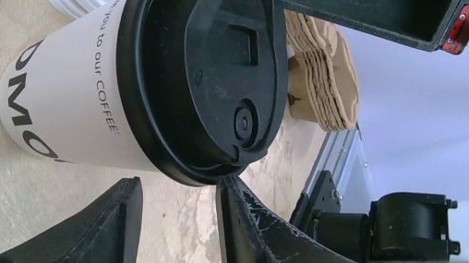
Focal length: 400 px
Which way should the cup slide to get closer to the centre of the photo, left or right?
Right
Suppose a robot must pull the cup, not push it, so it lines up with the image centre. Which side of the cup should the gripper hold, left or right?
Right
